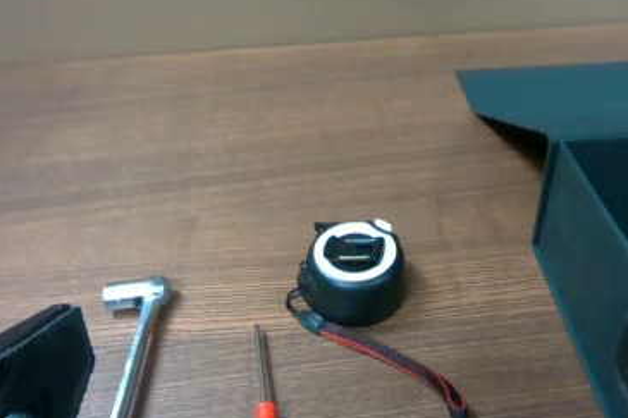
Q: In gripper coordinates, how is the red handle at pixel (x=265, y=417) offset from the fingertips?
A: 1.6 in left, 5.8 in down, 3.7 in forward.
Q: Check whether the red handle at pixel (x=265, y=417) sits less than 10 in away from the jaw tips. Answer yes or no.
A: Yes.
